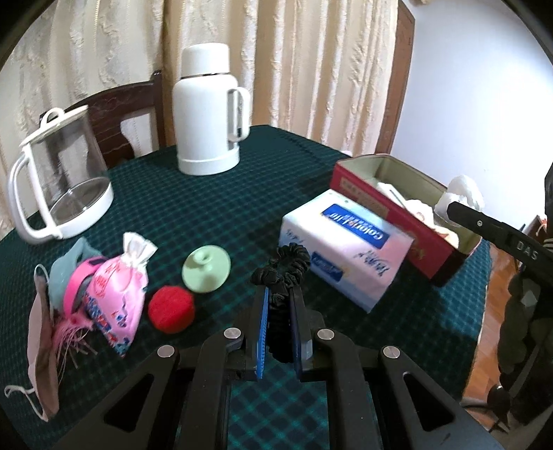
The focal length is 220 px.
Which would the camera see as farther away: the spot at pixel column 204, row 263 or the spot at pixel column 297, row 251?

the spot at pixel column 204, row 263

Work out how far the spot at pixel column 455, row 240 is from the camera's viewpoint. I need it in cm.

22.1 cm

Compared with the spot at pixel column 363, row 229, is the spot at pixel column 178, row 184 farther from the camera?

yes

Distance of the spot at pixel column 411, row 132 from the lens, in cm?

204.2 cm

